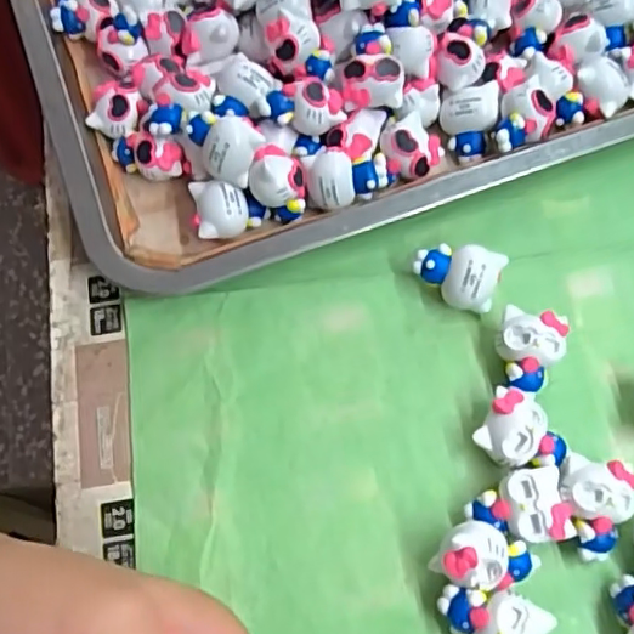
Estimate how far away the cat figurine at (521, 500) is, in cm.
25.7
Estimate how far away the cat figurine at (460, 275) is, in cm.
29.4
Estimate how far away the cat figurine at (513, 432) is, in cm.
26.8
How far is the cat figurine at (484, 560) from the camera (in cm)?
24.6
